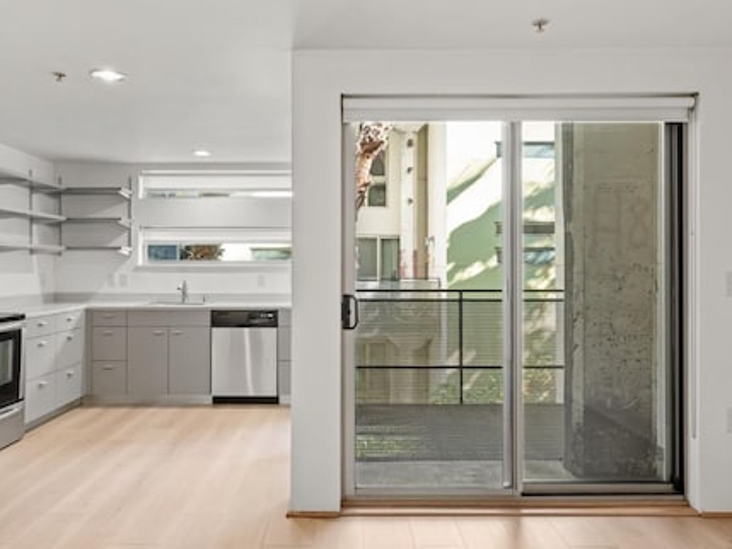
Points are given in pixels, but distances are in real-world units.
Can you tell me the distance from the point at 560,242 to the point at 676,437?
116cm

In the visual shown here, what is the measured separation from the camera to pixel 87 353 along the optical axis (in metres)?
6.15

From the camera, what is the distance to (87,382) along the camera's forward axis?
6.14m

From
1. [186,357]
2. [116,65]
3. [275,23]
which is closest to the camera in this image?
[275,23]

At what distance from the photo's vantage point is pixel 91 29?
3081 millimetres

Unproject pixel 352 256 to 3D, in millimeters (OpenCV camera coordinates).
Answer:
(-73, -92, 3641)

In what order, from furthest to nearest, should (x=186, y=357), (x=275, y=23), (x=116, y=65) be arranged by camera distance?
(x=186, y=357), (x=116, y=65), (x=275, y=23)

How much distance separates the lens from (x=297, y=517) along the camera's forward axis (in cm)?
345

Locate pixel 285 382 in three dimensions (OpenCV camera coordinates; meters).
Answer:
(-0.71, 0.95, 6.24)

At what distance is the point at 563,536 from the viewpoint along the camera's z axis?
10.8 ft

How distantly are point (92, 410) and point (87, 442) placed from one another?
120 centimetres

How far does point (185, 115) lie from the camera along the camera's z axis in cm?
479

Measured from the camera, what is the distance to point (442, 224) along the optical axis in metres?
3.77

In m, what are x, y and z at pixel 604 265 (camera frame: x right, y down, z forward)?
(1.23, -0.05, 3.81)

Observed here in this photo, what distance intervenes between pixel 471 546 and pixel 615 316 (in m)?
1.44

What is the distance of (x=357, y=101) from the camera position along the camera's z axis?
11.7ft

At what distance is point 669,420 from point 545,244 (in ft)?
3.63

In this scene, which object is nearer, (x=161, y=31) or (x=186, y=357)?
(x=161, y=31)

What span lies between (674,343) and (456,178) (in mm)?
1400

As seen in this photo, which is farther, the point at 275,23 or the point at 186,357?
the point at 186,357

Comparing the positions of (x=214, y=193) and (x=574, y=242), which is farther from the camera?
(x=214, y=193)

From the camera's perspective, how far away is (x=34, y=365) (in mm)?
5158

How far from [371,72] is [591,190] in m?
1.31
